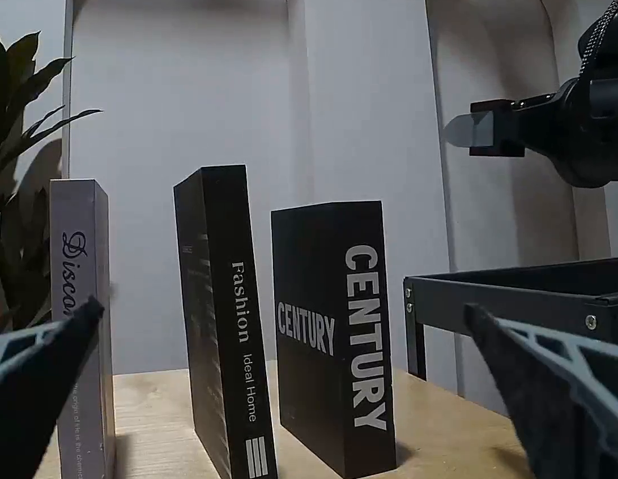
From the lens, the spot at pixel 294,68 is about 6.5 ft away.
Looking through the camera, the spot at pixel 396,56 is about 6.4 ft away.
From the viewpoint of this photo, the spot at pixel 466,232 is 7.4 ft away.
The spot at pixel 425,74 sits 6.5 ft from the camera.
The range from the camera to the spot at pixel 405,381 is 2.3 ft.
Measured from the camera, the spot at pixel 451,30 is 7.4 ft away.
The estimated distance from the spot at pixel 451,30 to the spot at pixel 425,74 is 1.4 ft.
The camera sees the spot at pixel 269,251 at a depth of 6.4 ft.
